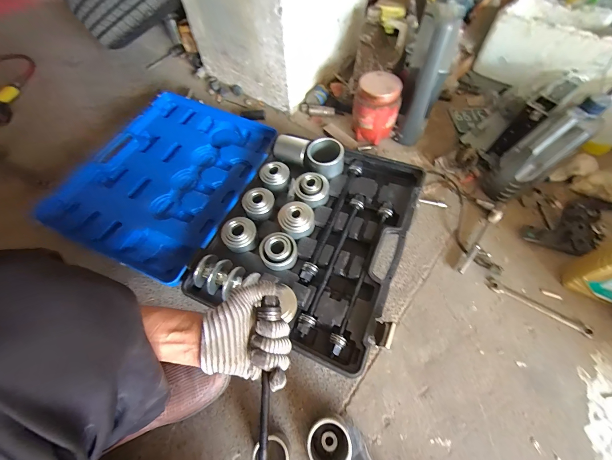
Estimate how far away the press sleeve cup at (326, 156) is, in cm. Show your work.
Edges: (328, 137), (328, 179)
True size across the line of sight ≈ 10.6 cm
Apparent size = 179 - 137 = 42 px
Focal length ≈ 280 px
Distance from the camera = focal length × true size / apparent size = 280 × 10.6 / 42 = 70.7 cm
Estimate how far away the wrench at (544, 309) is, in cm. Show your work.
Edges: (486, 280), (593, 335)
True size across the line of sight ≈ 24.7 cm
Apparent size = √((593 - 486)² + (335 - 280)²) = 120 px
Distance from the camera = focal length × true size / apparent size = 280 × 24.7 / 120 = 57.6 cm
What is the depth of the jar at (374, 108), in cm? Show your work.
Edges: (384, 71), (364, 143)
True size across the line of sight ≈ 20.7 cm
Apparent size = √((384 - 364)² + (143 - 71)²) = 75 px
Distance from the camera = focal length × true size / apparent size = 280 × 20.7 / 75 = 77.3 cm
